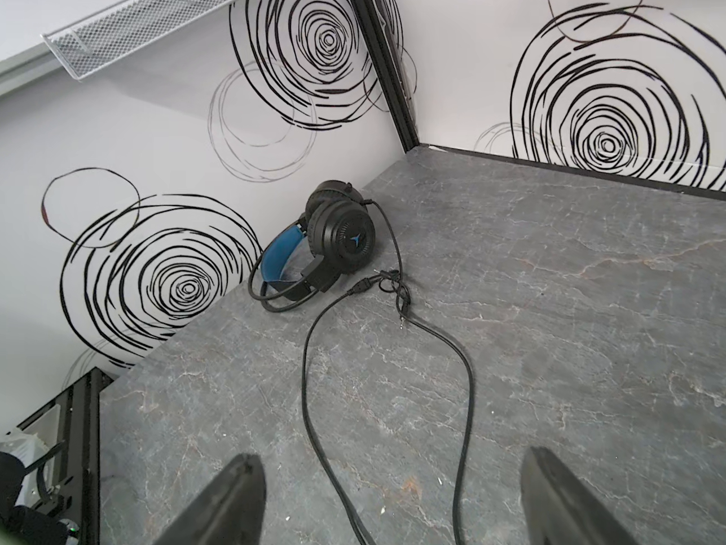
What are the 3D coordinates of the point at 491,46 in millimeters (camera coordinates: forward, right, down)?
(573, 206, -339)

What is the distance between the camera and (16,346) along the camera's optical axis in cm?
62.0

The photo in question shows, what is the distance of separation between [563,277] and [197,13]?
0.601 m

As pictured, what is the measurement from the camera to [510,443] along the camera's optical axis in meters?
0.316

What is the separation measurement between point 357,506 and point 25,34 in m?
0.663

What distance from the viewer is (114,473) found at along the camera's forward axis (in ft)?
1.616

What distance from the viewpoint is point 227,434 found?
1.502 ft

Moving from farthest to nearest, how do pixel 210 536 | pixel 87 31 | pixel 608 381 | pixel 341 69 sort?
1. pixel 341 69
2. pixel 87 31
3. pixel 608 381
4. pixel 210 536

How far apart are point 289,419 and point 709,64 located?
58.2 cm

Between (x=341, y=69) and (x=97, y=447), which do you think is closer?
(x=97, y=447)

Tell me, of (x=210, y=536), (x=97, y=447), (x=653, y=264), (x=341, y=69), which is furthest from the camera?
(x=341, y=69)

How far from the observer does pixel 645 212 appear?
1.375ft

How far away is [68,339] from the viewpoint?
2.138 feet

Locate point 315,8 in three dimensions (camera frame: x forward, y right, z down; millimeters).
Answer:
(676, -86, -452)

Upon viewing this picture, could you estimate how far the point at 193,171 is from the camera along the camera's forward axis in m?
0.665

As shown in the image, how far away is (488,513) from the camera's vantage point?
0.290 meters

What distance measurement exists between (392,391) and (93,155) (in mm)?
547

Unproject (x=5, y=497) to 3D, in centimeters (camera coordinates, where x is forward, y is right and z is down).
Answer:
(35.9, -30.5, 18.0)

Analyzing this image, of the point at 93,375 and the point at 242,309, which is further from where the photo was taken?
the point at 93,375

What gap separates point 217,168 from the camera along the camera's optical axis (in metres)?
0.683

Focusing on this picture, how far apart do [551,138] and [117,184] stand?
68.9 centimetres

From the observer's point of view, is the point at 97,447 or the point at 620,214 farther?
the point at 97,447

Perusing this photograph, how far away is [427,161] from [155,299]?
0.552 metres
